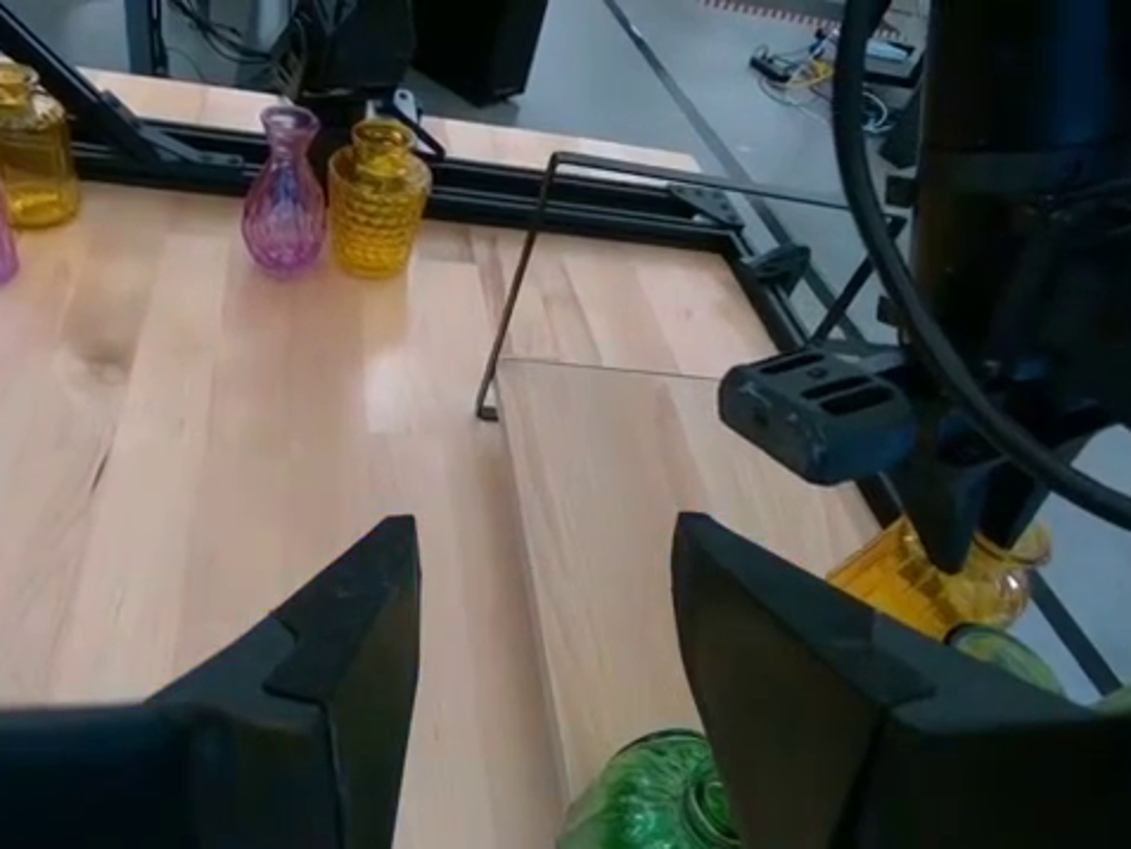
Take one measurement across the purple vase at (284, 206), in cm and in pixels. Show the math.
True size ≈ 11.1 cm
Endpoints: (284, 107), (284, 273)
Apparent size = 273 − 107 = 166 px
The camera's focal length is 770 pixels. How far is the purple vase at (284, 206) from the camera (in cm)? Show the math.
Depth = focal length × true size / apparent size = 770 × 11.1 / 166 = 51.5 cm
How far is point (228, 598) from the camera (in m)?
0.38
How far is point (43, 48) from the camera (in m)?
0.53
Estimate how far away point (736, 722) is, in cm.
8.5
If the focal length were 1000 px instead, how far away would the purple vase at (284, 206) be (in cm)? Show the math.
Depth = focal length × true size / apparent size = 1000 × 11.1 / 166 = 66.9 cm
